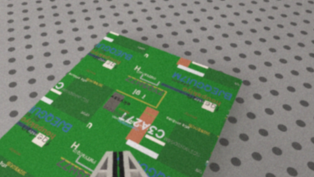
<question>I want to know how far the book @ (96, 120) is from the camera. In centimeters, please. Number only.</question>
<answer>19.7</answer>
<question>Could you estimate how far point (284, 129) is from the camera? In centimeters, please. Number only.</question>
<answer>23.8</answer>
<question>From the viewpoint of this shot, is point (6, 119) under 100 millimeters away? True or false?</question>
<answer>false</answer>
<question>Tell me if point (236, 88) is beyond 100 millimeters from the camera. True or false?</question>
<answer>true</answer>
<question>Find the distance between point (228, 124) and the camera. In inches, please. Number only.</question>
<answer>9.3</answer>
